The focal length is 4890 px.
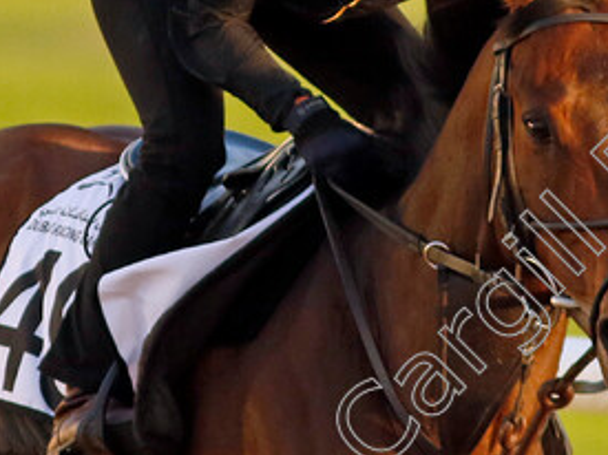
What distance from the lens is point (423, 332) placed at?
23.6 ft

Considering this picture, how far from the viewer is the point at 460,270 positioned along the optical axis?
697cm

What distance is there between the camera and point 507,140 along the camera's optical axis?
6.68 meters

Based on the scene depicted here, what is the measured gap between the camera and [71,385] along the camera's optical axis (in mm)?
8078

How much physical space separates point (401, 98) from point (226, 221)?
1.19ft

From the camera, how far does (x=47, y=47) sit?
131ft

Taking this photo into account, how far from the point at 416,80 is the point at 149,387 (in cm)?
63

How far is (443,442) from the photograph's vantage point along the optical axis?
7183 mm

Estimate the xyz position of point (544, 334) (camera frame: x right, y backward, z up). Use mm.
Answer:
(346, -7005, -154)

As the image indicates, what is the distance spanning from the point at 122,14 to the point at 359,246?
0.92m

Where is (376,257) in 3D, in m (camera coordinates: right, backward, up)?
(0.11, -7.43, -0.05)

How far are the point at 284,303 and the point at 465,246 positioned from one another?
2.25 feet

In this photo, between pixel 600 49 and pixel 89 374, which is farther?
pixel 89 374

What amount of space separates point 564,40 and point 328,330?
3.12 feet

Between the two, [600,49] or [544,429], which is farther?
[544,429]

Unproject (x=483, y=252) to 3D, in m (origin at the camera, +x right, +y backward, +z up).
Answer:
(0.25, -6.92, -0.04)

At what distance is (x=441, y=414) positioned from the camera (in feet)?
23.6

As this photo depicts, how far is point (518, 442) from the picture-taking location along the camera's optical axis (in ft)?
23.8

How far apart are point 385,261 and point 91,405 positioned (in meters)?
0.67

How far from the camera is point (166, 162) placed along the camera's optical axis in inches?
314
